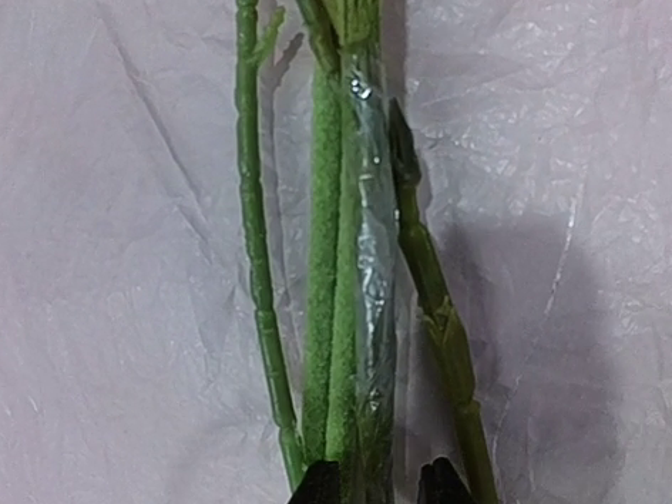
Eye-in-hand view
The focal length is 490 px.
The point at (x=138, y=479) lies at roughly 13 cm from the camera.
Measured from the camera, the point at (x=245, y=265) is 11 cm away.
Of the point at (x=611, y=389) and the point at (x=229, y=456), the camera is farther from the point at (x=229, y=456).
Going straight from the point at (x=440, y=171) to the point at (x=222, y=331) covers 6 cm.
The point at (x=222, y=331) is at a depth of 11 cm.
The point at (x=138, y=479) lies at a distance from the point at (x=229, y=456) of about 4 cm.
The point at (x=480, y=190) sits 9 cm from the camera.
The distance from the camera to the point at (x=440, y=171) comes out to 10 cm.
